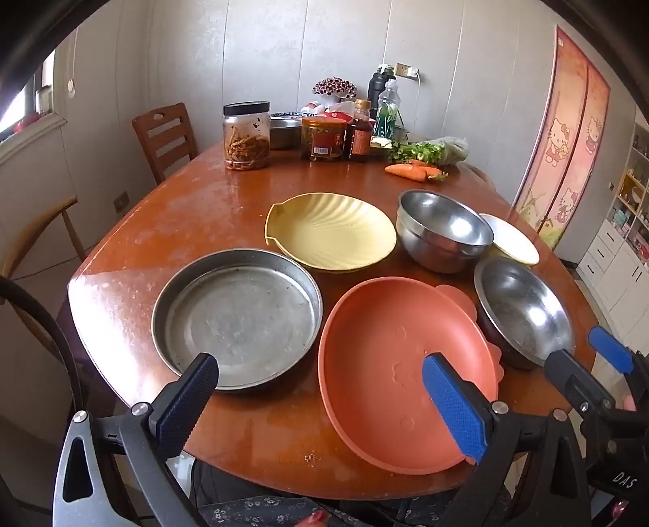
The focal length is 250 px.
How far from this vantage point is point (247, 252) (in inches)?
9.09

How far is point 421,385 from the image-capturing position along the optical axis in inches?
6.58

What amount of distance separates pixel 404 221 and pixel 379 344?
0.416ft

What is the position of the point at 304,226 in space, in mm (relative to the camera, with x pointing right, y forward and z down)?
(-22, 303, -71)

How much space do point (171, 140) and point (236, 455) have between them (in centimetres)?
133.0

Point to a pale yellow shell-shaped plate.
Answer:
[329, 231]

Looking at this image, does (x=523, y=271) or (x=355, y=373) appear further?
(x=523, y=271)

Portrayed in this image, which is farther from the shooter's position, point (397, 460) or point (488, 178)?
point (488, 178)

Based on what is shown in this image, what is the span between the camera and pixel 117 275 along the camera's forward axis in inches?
8.76

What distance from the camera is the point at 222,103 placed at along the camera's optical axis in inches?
38.43

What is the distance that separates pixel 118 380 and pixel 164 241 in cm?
18.9

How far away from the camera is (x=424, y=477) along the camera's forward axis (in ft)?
0.39

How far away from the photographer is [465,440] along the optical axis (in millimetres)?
63

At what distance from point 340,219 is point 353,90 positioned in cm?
98.0

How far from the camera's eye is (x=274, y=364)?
0.574 feet

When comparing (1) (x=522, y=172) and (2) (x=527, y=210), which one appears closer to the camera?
(1) (x=522, y=172)

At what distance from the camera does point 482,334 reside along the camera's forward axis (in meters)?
0.17

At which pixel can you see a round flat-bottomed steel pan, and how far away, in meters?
(237, 318), 0.200 meters

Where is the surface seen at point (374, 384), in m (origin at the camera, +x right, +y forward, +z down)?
(0.038, 0.165, 0.073)
